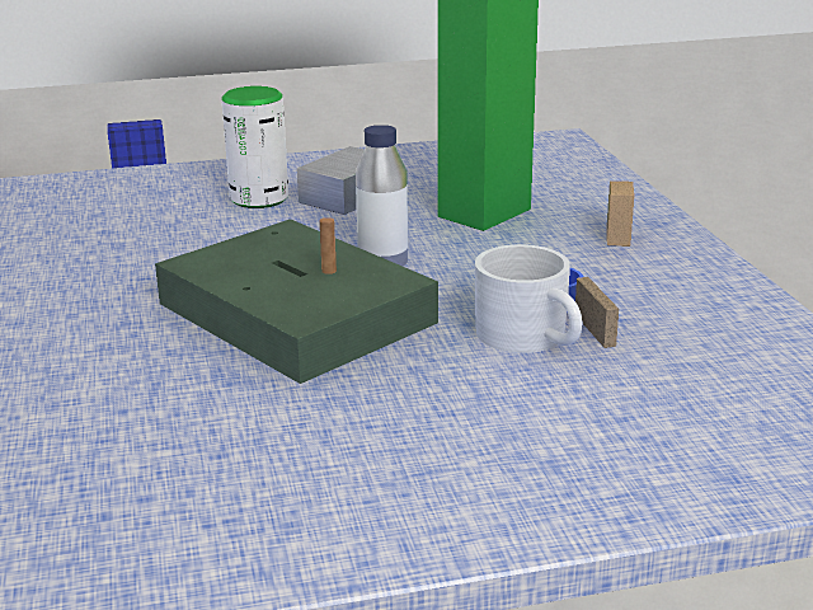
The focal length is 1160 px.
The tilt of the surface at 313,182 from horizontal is 90°.
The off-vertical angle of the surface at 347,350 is 0°.
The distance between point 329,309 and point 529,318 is 6.5 in.
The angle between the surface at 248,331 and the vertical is 0°.
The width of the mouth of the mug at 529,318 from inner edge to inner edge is 2.8 in.
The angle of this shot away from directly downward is 64°.
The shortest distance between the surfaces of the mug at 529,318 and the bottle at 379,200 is 5.3 in.
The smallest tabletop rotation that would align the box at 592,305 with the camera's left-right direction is 76°.
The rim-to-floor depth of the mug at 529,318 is 2.2 in.
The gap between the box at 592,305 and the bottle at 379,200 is 7.5 in.
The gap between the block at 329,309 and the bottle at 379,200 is 1.3 in.
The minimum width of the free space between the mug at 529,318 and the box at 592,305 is 0.7 in.
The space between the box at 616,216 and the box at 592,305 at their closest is 6.3 in.
